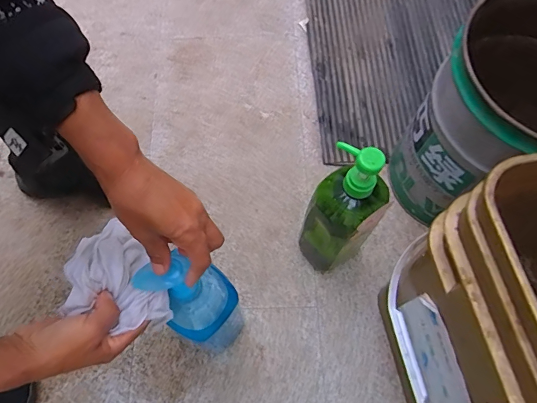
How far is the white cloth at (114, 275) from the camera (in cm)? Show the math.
Edge pixels: (114, 217), (114, 336)
True size ≈ 11.3 cm
Apparent size = 336 − 217 = 119 px
Focal length ≈ 390 px
Distance = focal length × true size / apparent size = 390 × 11.3 / 119 = 37.0 cm
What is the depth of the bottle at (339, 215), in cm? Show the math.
Edge pixels: (376, 147), (319, 271)
True size ≈ 18.9 cm
Apparent size = √((376 − 319)² + (271 − 147)²) = 136 px
Distance = focal length × true size / apparent size = 390 × 18.9 / 136 = 54.2 cm
